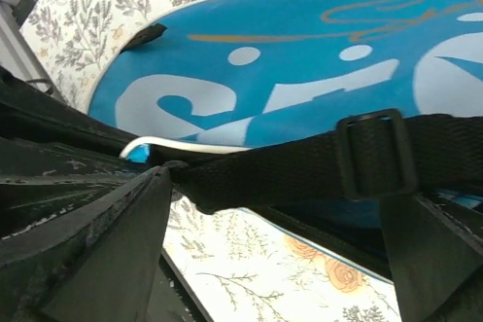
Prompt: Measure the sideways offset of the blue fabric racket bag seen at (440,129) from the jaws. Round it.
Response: right 5 cm

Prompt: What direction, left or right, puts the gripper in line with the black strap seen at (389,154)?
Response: right

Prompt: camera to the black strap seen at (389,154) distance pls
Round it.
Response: approximately 11 cm

